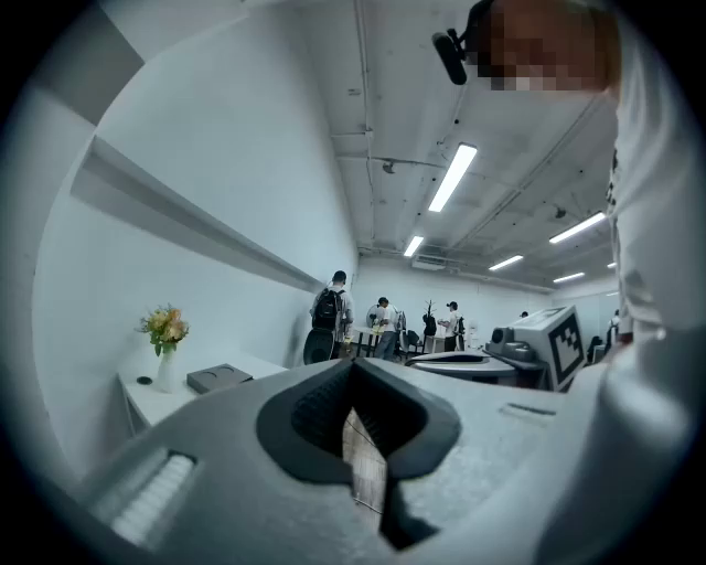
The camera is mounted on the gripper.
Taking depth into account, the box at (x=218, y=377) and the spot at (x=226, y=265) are 0.6 m apart.
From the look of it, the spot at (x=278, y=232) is 1.1 m from the camera.
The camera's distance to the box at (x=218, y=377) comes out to 0.5 m.
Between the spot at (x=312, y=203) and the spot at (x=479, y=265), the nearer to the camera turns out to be the spot at (x=312, y=203).
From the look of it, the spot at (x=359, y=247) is 4.7 m from the camera.
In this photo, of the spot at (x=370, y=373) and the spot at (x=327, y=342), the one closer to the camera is the spot at (x=370, y=373).
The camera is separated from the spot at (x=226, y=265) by 0.9 m.
